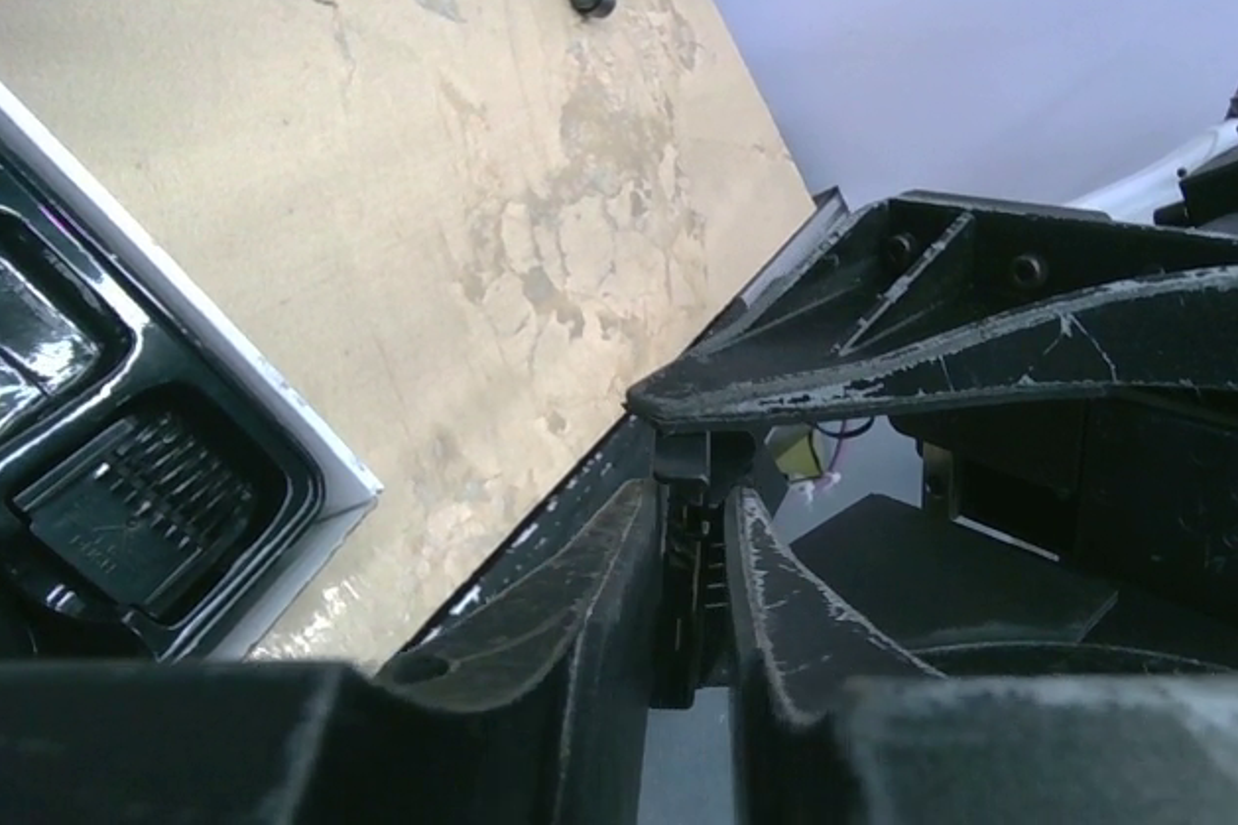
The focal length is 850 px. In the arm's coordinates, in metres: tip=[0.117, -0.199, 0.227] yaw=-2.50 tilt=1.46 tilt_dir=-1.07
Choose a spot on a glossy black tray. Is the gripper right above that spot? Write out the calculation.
Glossy black tray: pixel (105, 489)
Going straight down, the gripper lands at: (229, 636)
Offset right in the picture ≈ -0.040 m
Offset up in the picture ≈ 0.032 m
Picture right, in the arm's axes = (cos(yaw), sin(yaw)) = (cos(-2.50), sin(-2.50)) = (-0.801, -0.598)
Picture up, in the arm's axes = (-sin(yaw), cos(yaw)) = (0.598, -0.801)
Move = offset right × picture right + offset up × picture up = -0.040 × (-0.801, -0.598) + 0.032 × (0.598, -0.801) = (0.051, -0.002) m
Target = tip + move = (0.117, -0.199) + (0.051, -0.002) = (0.168, -0.201) m
Distance to move = √(0.051² + (-0.002)²) = 0.051 m
Lined up (within 0.02 m)? 0.051 ≥ 0.02, so no
